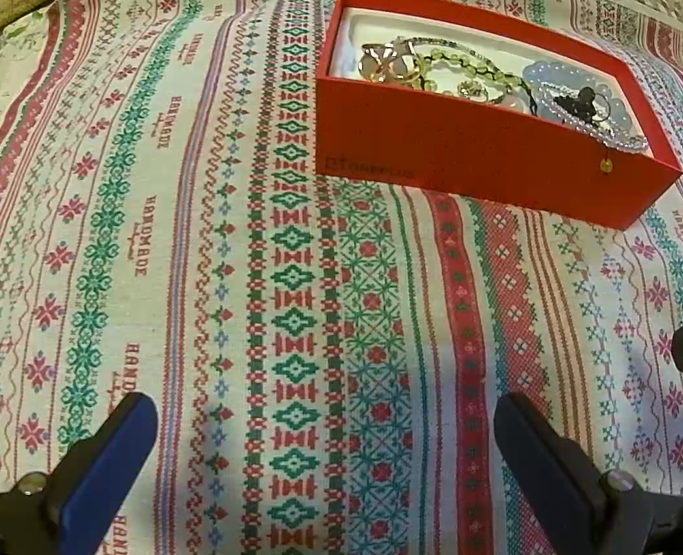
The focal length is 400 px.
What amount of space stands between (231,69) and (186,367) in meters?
0.17

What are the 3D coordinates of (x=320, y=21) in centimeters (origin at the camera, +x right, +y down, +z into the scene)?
(-1.2, -17.6, 23.6)

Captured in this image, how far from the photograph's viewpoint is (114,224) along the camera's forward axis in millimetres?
167

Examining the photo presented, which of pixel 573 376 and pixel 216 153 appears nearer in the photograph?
pixel 573 376

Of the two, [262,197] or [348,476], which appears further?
[262,197]

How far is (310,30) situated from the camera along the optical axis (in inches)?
8.95

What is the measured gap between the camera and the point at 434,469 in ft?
0.43

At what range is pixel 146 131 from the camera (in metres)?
0.19

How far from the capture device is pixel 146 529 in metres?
0.11

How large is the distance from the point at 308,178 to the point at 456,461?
13.5 centimetres

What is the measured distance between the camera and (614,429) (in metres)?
0.14

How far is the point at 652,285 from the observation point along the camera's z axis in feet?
0.55

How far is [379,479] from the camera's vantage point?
128 millimetres

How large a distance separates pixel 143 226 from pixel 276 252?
0.07m

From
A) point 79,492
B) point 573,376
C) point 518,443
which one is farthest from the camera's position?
point 573,376

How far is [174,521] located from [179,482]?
1.6 centimetres

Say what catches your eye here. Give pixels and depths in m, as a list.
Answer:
- open red box [470,159]: 0.161 m

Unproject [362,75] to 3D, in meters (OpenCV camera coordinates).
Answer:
(0.010, -0.087, 0.159)
